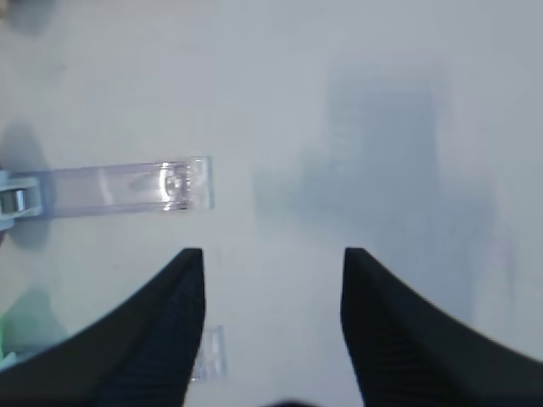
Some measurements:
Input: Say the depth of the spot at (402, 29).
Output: 28.1 cm
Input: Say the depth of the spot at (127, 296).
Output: 30.2 cm
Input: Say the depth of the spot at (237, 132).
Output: 28.9 cm
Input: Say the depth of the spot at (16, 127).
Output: 29.0 cm
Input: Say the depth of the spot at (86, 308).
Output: 30.3 cm
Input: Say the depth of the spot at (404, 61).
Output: 28.4 cm
